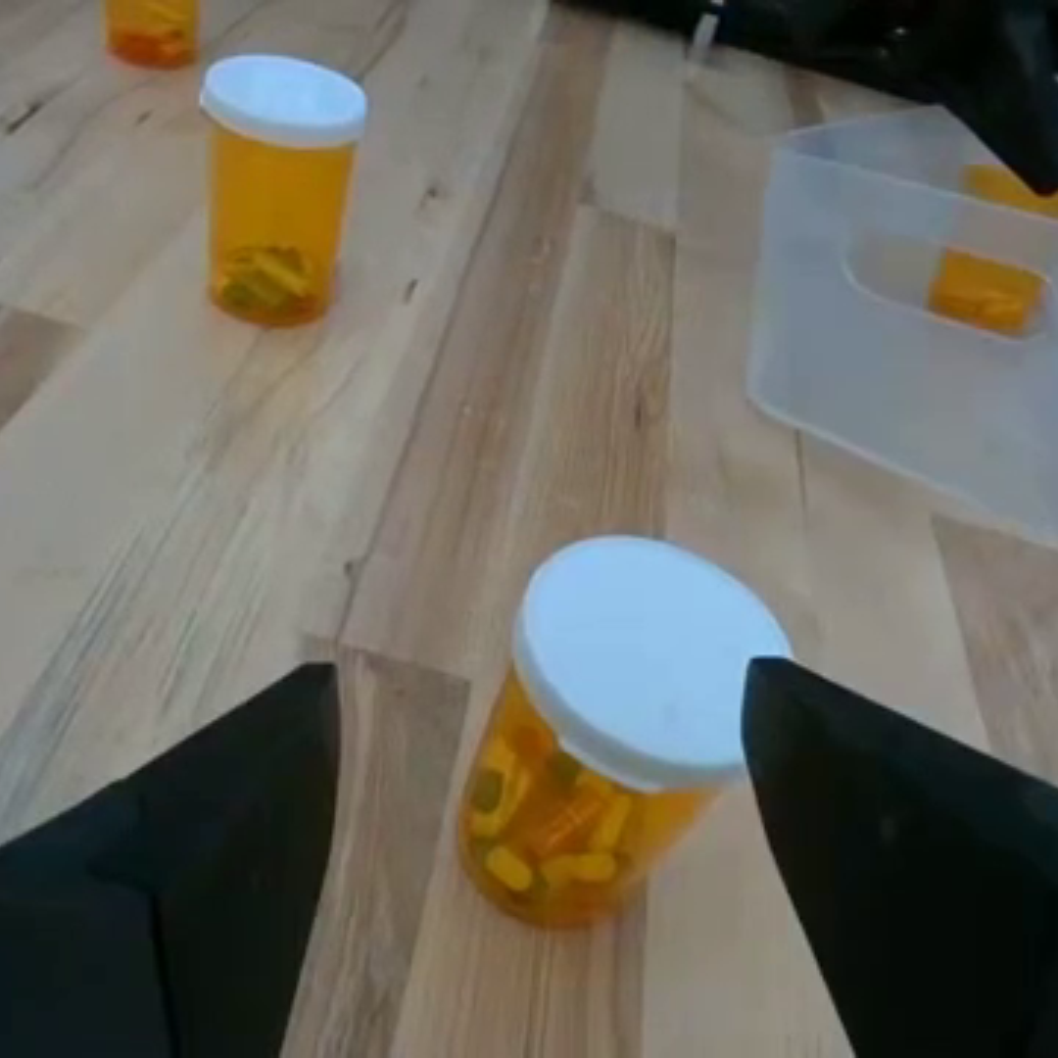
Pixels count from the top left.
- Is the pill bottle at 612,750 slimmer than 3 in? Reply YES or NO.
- YES
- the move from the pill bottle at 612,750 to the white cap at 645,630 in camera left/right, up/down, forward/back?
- 0.3 in right, then 0.7 in up, then 0.5 in forward
